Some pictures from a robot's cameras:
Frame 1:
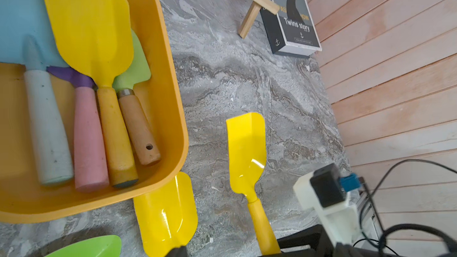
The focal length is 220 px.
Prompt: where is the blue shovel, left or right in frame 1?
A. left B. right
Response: A

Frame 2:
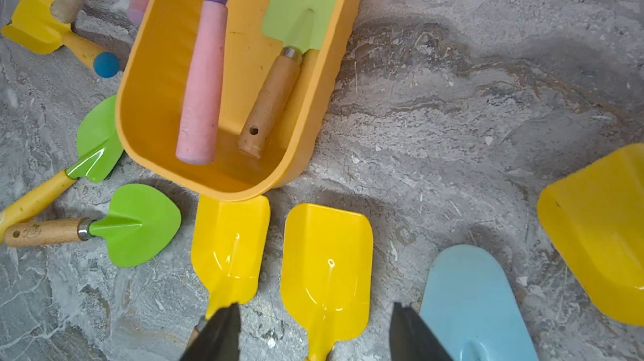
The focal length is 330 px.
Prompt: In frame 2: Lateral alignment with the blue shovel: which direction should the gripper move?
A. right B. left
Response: A

